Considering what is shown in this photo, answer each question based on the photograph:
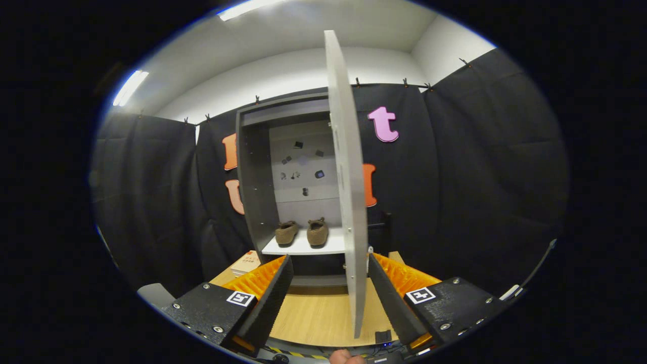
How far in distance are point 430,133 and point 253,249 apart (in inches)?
61.97

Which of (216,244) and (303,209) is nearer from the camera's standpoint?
(303,209)

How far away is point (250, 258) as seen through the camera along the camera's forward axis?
2.572 feet

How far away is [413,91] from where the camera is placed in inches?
34.39

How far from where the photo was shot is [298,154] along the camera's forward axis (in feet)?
2.592

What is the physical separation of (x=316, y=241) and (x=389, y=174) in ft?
2.165

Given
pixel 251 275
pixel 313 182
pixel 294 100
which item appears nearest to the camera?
pixel 251 275

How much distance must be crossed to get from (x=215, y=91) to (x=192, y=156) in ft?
2.658

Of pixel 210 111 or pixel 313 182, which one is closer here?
pixel 313 182

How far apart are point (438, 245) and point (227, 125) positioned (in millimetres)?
1903

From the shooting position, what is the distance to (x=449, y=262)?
82.7 centimetres

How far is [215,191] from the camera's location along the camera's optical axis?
3.462 ft

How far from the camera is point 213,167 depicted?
3.423 feet

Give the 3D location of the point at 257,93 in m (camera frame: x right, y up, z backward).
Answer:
(-0.578, 0.887, -1.039)

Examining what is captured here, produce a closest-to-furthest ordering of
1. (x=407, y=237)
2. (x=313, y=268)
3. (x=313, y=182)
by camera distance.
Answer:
(x=313, y=268)
(x=313, y=182)
(x=407, y=237)

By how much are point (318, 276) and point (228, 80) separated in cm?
197.0

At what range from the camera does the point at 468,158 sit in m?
0.700

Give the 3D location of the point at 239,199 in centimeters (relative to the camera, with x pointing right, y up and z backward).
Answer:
(-61.5, -9.0, -103.6)

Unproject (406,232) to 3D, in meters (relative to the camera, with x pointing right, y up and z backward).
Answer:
(0.524, -0.339, -0.987)

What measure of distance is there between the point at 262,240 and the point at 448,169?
114.7 centimetres

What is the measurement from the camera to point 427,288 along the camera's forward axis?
0.211ft

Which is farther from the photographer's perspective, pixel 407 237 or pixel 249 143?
pixel 407 237

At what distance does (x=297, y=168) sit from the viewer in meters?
0.793
